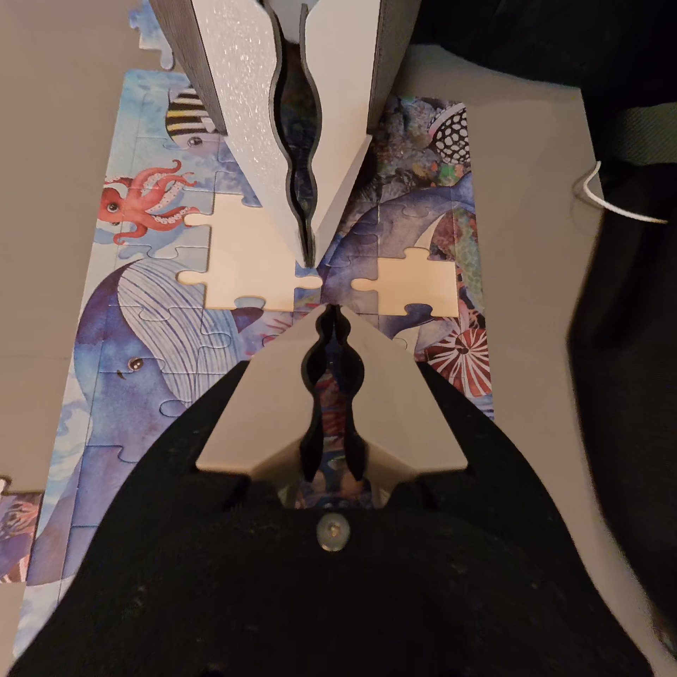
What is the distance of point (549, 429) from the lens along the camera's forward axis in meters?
0.15

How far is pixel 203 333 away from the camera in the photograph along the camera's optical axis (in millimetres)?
148

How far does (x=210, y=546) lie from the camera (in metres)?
0.05

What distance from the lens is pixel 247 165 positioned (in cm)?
11.9

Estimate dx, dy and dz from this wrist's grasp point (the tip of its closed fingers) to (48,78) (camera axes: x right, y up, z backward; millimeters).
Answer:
(-172, 140, -16)

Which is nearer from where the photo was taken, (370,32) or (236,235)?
(370,32)

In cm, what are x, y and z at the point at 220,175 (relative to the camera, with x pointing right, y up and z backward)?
(-6.9, 9.5, -16.6)

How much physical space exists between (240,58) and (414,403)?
0.13m

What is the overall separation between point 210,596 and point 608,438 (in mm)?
187

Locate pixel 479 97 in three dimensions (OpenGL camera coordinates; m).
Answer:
(0.096, 0.164, -0.194)

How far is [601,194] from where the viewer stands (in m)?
0.19

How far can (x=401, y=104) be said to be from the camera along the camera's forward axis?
18.7 cm

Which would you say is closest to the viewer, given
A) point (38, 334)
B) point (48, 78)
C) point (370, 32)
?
point (370, 32)

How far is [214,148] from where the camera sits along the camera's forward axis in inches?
6.64

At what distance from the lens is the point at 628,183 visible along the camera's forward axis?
183mm

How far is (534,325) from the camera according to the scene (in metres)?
0.17

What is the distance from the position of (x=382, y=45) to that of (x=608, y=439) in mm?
201

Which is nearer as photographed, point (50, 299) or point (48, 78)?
point (50, 299)

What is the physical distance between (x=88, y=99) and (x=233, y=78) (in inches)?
5.40

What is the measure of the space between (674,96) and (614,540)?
313 mm

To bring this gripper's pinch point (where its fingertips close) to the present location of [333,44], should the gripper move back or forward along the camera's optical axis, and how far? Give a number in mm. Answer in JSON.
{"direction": "back", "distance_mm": 55}

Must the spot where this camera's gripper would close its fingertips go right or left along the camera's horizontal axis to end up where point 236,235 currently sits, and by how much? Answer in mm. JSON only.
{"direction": "left", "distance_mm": 58}

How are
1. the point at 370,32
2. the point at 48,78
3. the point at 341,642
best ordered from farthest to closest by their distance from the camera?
the point at 48,78
the point at 370,32
the point at 341,642

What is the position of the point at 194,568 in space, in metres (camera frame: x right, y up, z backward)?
(-0.023, -0.037, -0.046)

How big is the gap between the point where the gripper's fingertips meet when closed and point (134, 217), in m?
0.12

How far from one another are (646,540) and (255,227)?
9.70 inches

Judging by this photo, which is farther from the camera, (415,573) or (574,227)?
(574,227)
